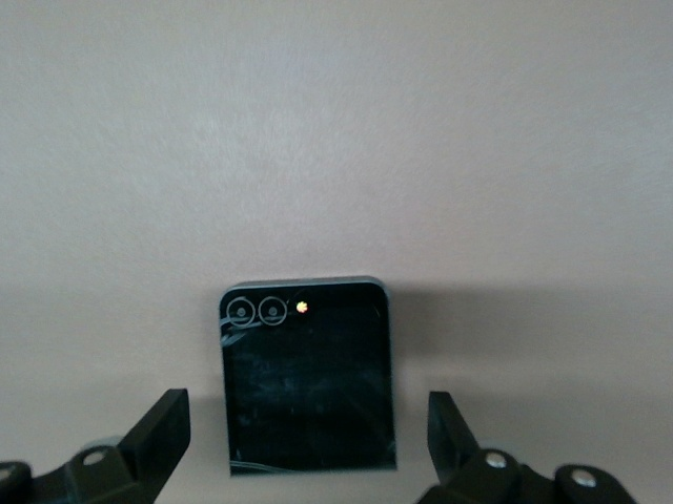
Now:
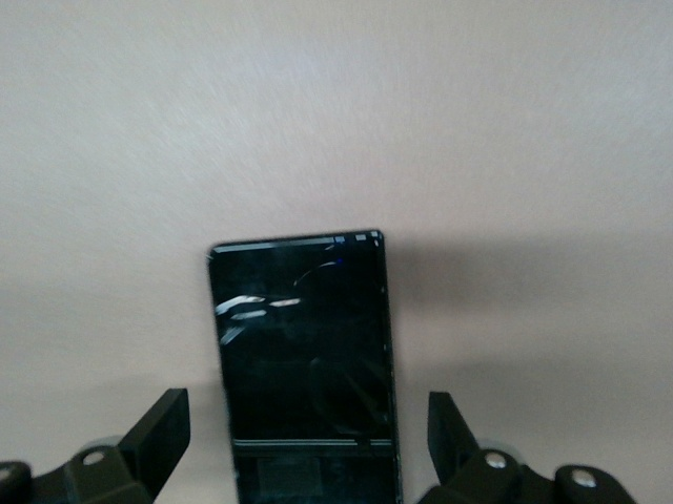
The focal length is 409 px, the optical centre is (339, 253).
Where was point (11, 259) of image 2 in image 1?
[174, 241]
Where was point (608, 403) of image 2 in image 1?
out of view
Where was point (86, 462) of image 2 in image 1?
on the gripper
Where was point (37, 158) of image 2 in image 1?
[215, 149]
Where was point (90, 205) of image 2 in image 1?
[258, 196]
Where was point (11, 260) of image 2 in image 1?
[174, 242]
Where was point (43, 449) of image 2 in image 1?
hidden
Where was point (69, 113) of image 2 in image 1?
[252, 112]
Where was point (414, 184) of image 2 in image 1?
[562, 205]
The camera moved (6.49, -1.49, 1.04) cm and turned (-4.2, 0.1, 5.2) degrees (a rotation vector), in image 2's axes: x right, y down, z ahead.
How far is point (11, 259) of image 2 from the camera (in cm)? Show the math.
Match in image 1: (174, 241)
Lens distortion: small
Without the rotation = (174, 241) rotated by (4.2, -0.1, -5.2) degrees = (171, 226)
Parallax in x = 171 − 11 = 160 px
Pixels from centre = 171 − 339 = -168 px
Depth = (focal length × move right − pixels from centre × move ahead) ÷ parallax = (409 × 6.49 − (-168) × 1.04) ÷ 160 = (2654.41 − (-174.72)) ÷ 160 = 2829.13 ÷ 160 = 17.7 cm
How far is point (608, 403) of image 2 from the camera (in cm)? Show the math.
Match in image 1: out of view, so can't triangulate
Depth by eye ≈ 17.7 cm
